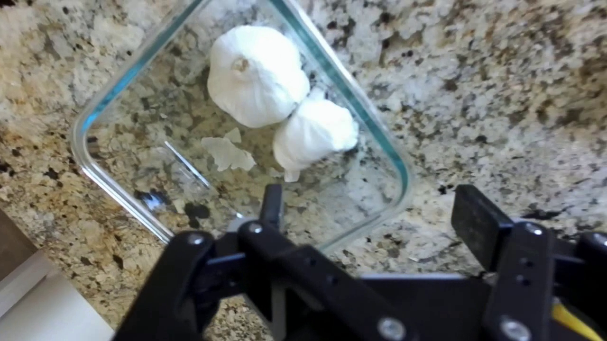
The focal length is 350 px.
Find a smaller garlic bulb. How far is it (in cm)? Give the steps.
Location: (315, 132)
Edges: (273, 152), (348, 109)
Size in the image = sqrt((348 - 273)^2 + (152 - 109)^2) = 86 px
Actual size ≈ 5.6 cm
Depth = focal length * actual size / size in the image = 350 * 5.6 / 86 = 22.8 cm
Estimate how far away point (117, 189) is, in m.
0.227
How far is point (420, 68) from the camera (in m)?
0.230
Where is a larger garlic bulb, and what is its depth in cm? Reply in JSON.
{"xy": [258, 76], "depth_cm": 19.5}
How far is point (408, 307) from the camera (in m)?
0.084
